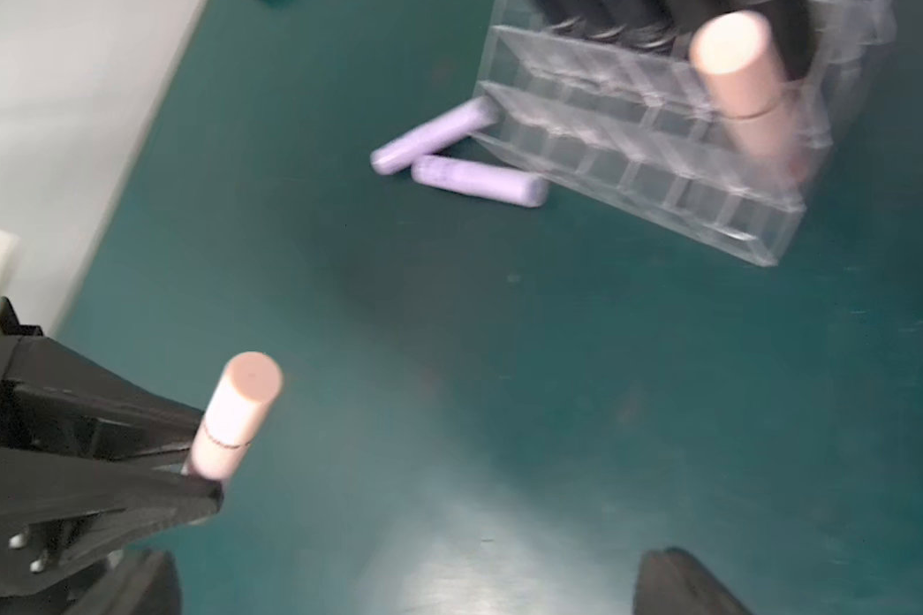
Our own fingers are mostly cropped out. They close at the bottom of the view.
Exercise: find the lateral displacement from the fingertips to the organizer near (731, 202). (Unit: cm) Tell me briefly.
From here, 14.4 centimetres right.
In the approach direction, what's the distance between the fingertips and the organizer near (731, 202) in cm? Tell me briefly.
About 17.7 centimetres.
